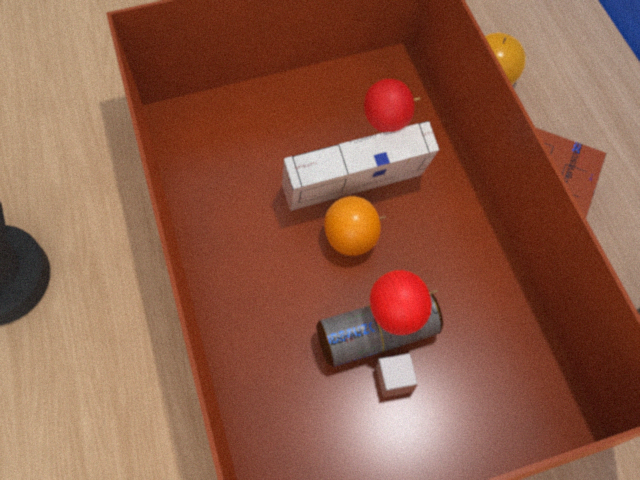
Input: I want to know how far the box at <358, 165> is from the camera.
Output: It's roughly 30.5 inches from the lens.
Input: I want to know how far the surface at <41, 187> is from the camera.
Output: It's roughly 33.9 inches from the lens.
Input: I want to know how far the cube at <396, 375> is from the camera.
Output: It's roughly 28.4 inches from the lens.
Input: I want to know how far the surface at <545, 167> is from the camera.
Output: It's roughly 27.5 inches from the lens.
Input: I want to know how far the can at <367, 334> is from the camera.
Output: It's roughly 28.5 inches from the lens.
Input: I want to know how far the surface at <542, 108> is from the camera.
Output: It's roughly 36.5 inches from the lens.
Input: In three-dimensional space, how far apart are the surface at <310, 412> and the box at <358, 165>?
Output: Best guess: 11.1 inches.
